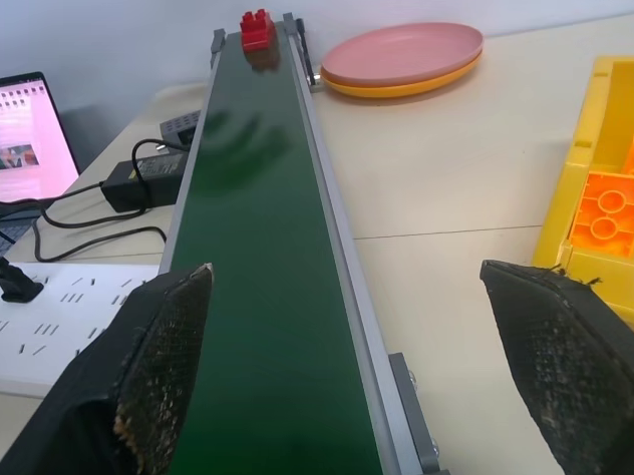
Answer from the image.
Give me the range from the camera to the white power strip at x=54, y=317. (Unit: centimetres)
About 25.9 cm.
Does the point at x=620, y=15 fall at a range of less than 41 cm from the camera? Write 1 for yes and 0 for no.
0
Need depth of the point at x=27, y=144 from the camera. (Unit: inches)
Roughly 28.6 in.
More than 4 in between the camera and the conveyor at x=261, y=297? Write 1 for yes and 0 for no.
1
